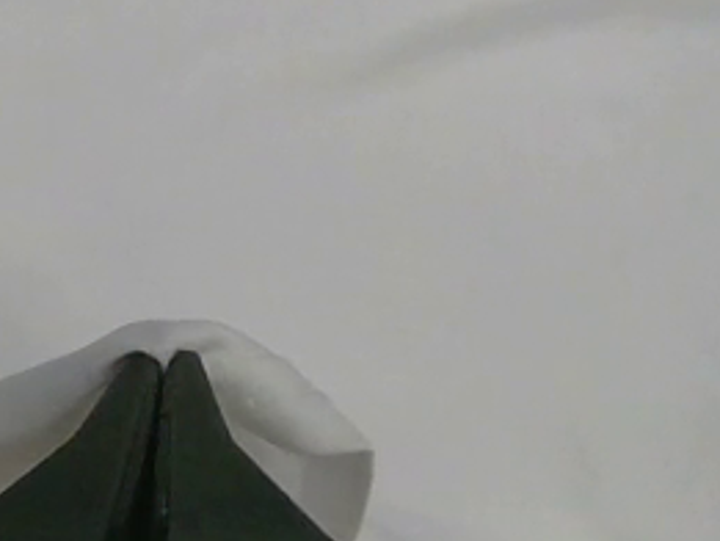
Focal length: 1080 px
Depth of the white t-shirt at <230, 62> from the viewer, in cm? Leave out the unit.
33.8
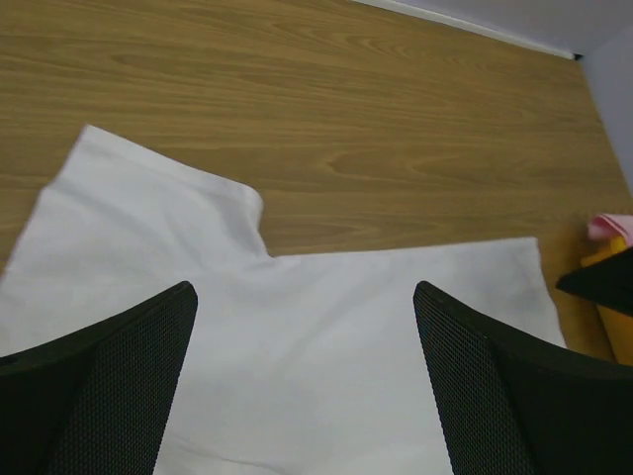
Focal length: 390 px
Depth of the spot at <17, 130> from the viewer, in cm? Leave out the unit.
29.0
